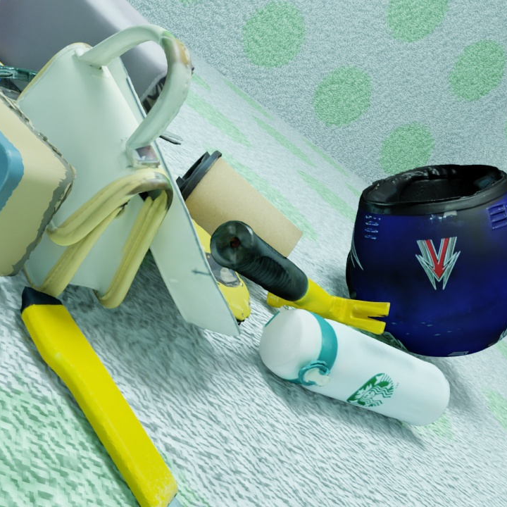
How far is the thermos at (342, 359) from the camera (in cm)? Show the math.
Edge pixels: (262, 333), (448, 402)
Physical size across the line of sight ~ 18.4 cm
Size in pixels = sqrt((448 - 262)**2 + (402 - 333)**2) = 198 px
Focal length ~ 650 px
Depth = focal length * physical size / size in pixels = 650 * 18.4 / 198 = 60.4 cm
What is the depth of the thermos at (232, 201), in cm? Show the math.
Edge pixels: (193, 164), (288, 256)
Physical size across the line of sight ~ 14.0 cm
Size in pixels = sqrt((288 - 193)**2 + (256 - 164)**2) = 132 px
Depth = focal length * physical size / size in pixels = 650 * 14.0 / 132 = 68.9 cm
